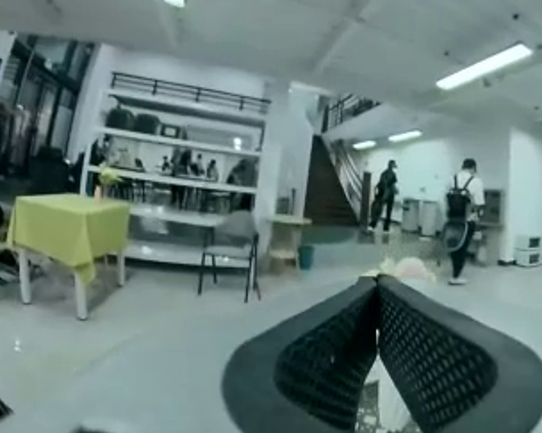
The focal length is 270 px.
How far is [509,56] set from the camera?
4.602 ft

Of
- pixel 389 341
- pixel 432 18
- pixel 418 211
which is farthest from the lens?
pixel 418 211

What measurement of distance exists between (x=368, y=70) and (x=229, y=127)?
1999mm

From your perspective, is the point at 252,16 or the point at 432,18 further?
the point at 252,16

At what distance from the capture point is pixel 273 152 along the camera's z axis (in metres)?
3.336

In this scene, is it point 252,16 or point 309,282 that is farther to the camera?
point 309,282

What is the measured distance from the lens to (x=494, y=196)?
10.625ft

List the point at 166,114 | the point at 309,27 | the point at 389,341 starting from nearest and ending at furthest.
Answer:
1. the point at 389,341
2. the point at 309,27
3. the point at 166,114

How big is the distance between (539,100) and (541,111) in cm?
41.8

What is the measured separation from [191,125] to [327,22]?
6.361 ft

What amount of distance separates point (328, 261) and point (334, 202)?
1.571 meters

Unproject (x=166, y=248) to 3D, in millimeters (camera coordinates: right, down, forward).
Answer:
(-1193, 385, 3287)

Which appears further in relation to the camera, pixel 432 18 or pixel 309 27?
pixel 309 27

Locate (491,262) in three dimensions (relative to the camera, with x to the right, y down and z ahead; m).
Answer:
(3.313, 0.945, 3.379)

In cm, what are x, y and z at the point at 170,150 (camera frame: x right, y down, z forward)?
(-119.6, -71.5, 320.2)

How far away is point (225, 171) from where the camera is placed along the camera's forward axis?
338.9cm

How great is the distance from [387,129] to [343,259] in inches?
98.58

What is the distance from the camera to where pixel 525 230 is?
3052 mm

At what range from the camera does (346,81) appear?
336.3cm

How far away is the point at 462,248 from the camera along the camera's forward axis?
9.349ft

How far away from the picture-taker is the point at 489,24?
1469 millimetres

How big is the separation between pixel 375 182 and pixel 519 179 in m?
2.590

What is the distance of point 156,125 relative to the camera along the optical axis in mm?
2973
